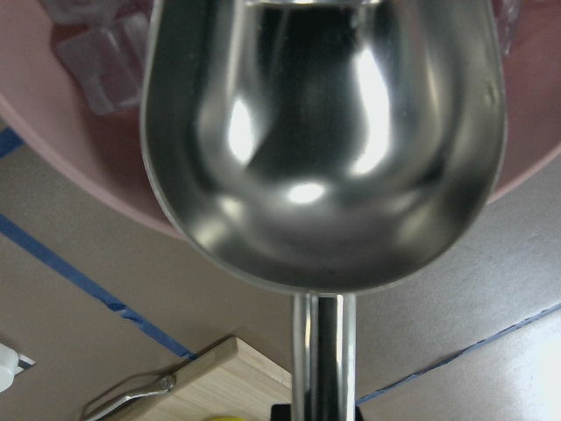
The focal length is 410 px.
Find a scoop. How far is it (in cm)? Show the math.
Position in the image: (324, 136)
Endpoints: (164, 210), (479, 210)
Apparent size = 479 - 164 = 315 px
True size ≈ 8.4 cm
Distance = focal length * true size / apparent size = 410 * 8.4 / 315 = 10.9 cm
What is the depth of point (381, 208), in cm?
11.4
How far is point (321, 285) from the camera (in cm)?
10.0
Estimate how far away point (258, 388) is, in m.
0.342
